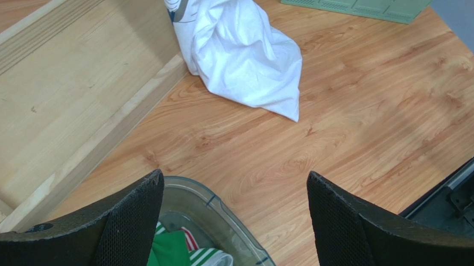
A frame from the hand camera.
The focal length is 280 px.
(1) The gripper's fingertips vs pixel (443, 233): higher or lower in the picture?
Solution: higher
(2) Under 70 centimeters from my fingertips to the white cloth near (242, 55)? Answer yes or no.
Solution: yes
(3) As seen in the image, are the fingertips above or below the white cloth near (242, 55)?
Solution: below
